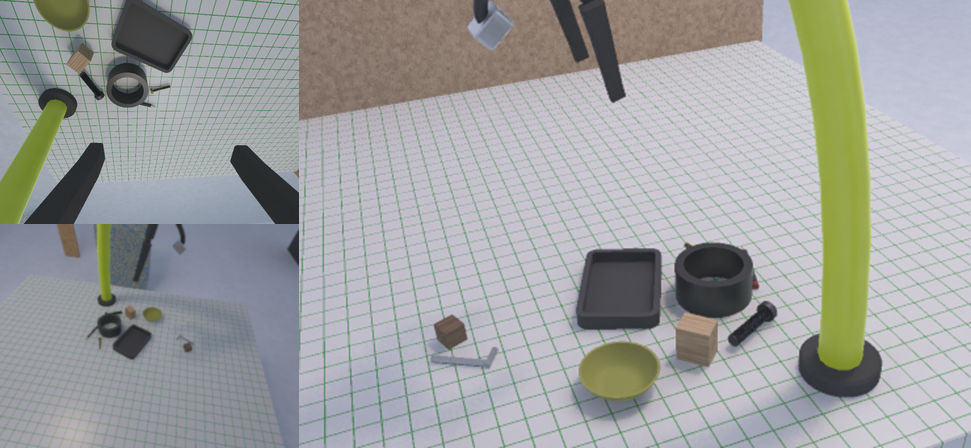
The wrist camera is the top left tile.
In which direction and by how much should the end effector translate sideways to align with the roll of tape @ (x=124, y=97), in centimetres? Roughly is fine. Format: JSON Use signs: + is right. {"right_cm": -8}
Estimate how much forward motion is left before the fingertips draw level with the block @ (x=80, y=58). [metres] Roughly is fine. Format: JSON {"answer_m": 0.25}
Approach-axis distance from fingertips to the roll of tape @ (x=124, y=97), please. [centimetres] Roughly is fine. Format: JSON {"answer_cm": 31}
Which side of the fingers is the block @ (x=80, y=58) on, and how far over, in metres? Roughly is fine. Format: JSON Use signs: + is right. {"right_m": -0.15}
